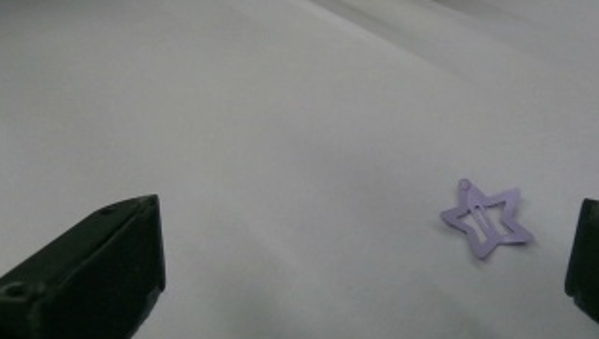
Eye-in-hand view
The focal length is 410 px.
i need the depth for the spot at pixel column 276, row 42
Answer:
Approximately 0.214 m.
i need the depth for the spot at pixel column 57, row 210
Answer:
Approximately 0.167 m.
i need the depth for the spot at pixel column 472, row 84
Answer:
Approximately 0.174 m.
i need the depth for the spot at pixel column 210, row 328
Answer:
Approximately 0.127 m.
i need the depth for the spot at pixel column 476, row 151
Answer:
Approximately 0.152 m.
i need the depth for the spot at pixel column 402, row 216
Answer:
Approximately 0.140 m.
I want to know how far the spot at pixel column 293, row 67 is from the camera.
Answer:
0.199 m, roughly.
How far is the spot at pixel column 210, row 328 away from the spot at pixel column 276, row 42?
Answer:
About 0.143 m, straight-line.
